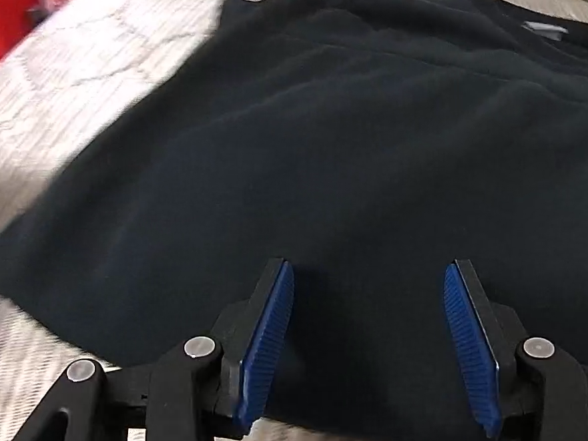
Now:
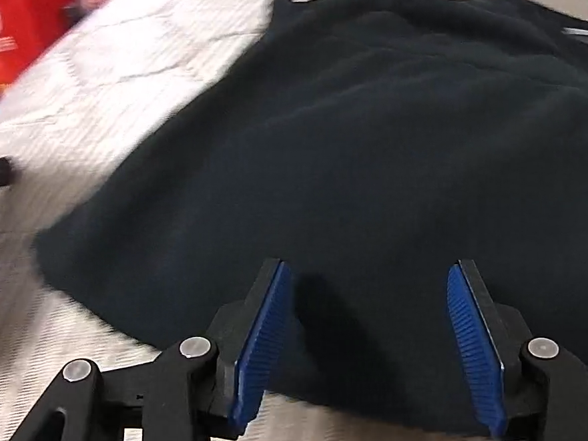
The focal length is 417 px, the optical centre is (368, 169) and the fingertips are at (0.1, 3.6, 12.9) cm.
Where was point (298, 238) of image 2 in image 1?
[245, 237]
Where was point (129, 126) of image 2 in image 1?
[81, 129]
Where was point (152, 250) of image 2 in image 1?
[91, 253]
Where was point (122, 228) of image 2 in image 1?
[64, 231]
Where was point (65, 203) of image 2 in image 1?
[18, 208]
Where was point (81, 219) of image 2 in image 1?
[31, 224]
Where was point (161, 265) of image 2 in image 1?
[101, 271]
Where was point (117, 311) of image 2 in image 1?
[58, 319]
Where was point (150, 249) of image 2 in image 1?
[89, 252]
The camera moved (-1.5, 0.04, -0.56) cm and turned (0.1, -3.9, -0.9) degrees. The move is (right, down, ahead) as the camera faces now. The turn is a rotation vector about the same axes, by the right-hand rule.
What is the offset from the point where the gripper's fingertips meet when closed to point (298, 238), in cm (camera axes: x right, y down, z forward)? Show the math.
Match in image 1: (245, 237)
Lens distortion: too large to triangulate
Depth ≈ 15.9 cm
Right of the camera = (x - centre x) × depth / focal length = (298 - 368) × 15.9 / 417 = -2.7 cm
Down from the camera = (y - centre y) × depth / focal length = (238 - 169) × 15.9 / 417 = 2.6 cm
From the fingertips = (right, down, depth) - fingertips = (-2.7, 2.6, 15.9) - (0.1, 3.6, 12.9) = (-2.8, -1.0, 3.0) cm
Is that point where the fingertips would close? no
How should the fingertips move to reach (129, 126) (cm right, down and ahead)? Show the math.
Match in image 1: (81, 129)
Lens distortion: too large to triangulate
Depth ≈ 25.8 cm
Right of the camera ≈ -16.8 cm
Down from the camera ≈ -3.0 cm
From the fingertips = (right, down, depth) - fingertips = (-16.8, -3.0, 25.8) - (0.1, 3.6, 12.9) = (-16.9, -6.6, 12.9) cm
Is that point where the fingertips would close? no
